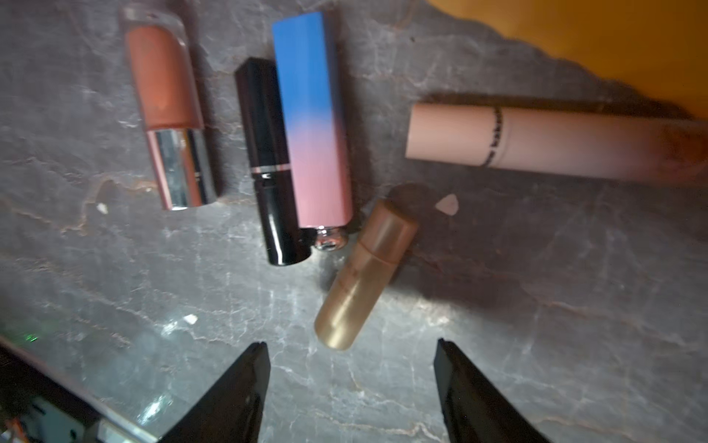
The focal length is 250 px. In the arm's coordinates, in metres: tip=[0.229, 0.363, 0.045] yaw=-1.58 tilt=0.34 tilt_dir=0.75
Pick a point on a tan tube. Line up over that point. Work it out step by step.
Tan tube: at (571, 143)
Where the gripper would land: (358, 334)
Gap right in the picture ≈ 0.067 m
Gap up in the picture ≈ 0.074 m
Picture right, in the arm's axes = (cos(yaw), sin(yaw)) = (cos(-1.58), sin(-1.58)) = (-0.009, -1.000)
Picture up, in the arm's axes = (-sin(yaw), cos(yaw)) = (1.000, -0.009)
Move = gap right · picture right + gap up · picture up = 0.067 · (-0.009, -1.000) + 0.074 · (1.000, -0.009) = (0.073, -0.068) m
Target = tip + move = (0.229, 0.363) + (0.073, -0.068) = (0.302, 0.295) m
Distance to move = √(0.073² + (-0.068)²) = 0.100 m
Already lined up (within 0.02 m)? 0.100 ≥ 0.02, so no
